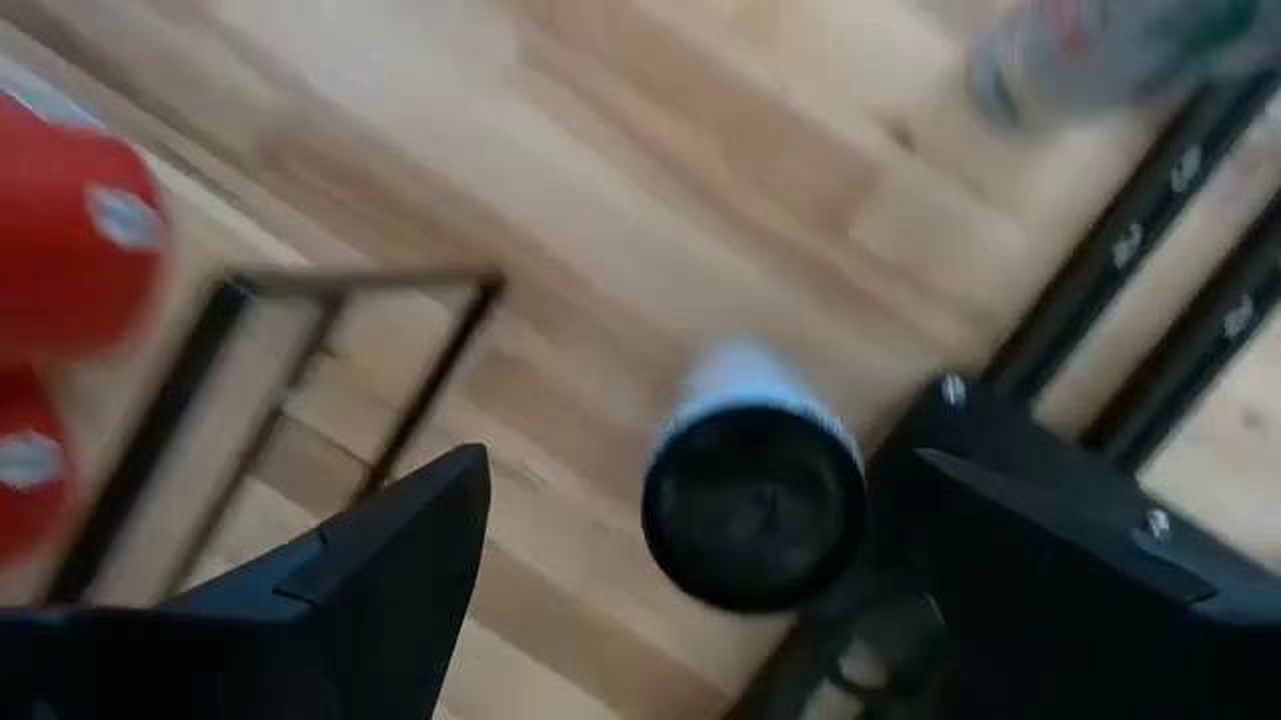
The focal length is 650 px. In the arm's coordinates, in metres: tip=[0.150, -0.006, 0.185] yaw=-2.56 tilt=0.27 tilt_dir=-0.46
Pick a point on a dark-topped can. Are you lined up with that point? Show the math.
Dark-topped can: pixel (755, 499)
Where the gripper would land: (734, 344)
Offset right in the picture: about 0.008 m
Offset up in the picture: about -0.024 m
Picture right, in the arm's axes = (cos(yaw), sin(yaw)) = (cos(-2.56), sin(-2.56)) = (-0.836, -0.549)
Picture up, in the arm's axes = (-sin(yaw), cos(yaw)) = (0.549, -0.836)
Move = offset right * picture right + offset up * picture up = 0.008 * (-0.836, -0.549) + (-0.024) * (0.549, -0.836) = (-0.020, 0.016) m
New position = tip + move = (0.150, -0.006) + (-0.020, 0.016) = (0.130, 0.010) m
Length of the move = sqrt((-0.020)^2 + 0.016^2) = 0.026 m
Lined up (within 0.02 m)? 0.026 >= 0.02, so no
